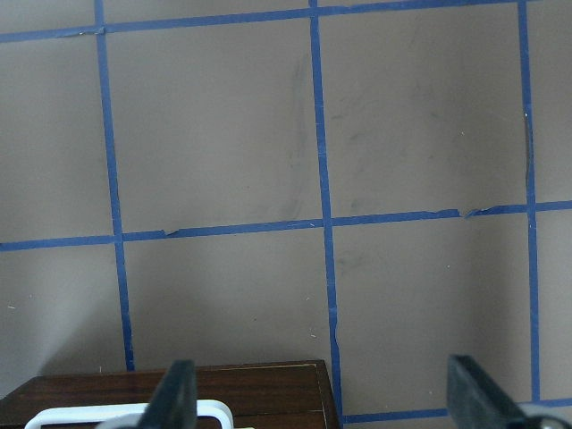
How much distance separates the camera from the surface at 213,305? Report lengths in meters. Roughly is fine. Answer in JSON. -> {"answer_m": 0.49}
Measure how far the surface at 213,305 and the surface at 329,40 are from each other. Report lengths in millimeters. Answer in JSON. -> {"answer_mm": 337}
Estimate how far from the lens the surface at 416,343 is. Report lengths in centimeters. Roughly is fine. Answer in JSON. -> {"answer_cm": 50}
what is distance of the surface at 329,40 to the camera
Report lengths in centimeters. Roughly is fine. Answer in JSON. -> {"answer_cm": 47}
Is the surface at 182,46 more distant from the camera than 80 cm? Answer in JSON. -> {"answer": false}
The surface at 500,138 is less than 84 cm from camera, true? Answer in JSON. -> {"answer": true}
